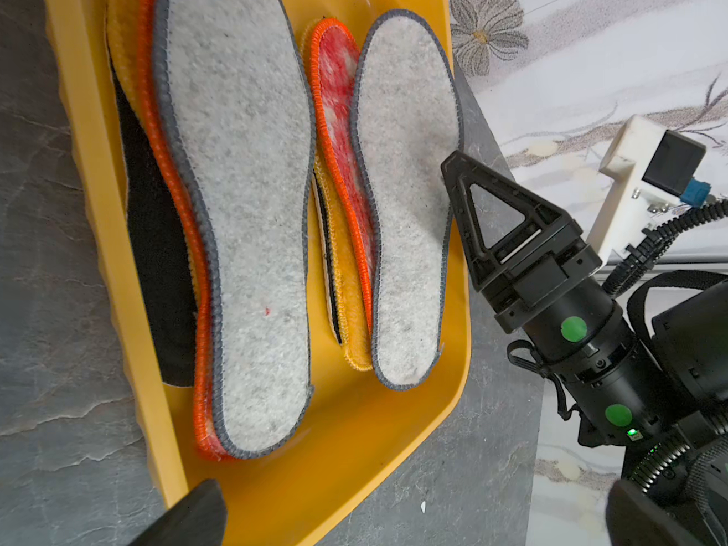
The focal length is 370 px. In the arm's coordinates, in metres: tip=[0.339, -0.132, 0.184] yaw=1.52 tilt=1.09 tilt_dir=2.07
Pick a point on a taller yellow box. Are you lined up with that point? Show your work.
Taller yellow box: pixel (290, 492)
Spot straight below the gripper: (129, 403)
Offset right in the image ≈ 0.063 m
Offset up in the image ≈ -0.057 m
Image right, in the arm's axes = (cos(yaw), sin(yaw)) = (cos(1.52), sin(1.52)) = (0.051, 0.999)
Image up, in the arm's axes = (-sin(yaw), cos(yaw)) = (-0.999, 0.051)
Move = offset right × image right + offset up × image up = 0.063 × (0.051, 0.999) + (-0.057) × (-0.999, 0.051) = (0.060, 0.060) m
Goal = tip + move = (0.339, -0.132) + (0.060, 0.060) = (0.399, -0.072) m
Distance to move = √(0.060² + 0.060²) = 0.085 m
Lined up (within 0.02 m)? 0.085 ≥ 0.02, so no
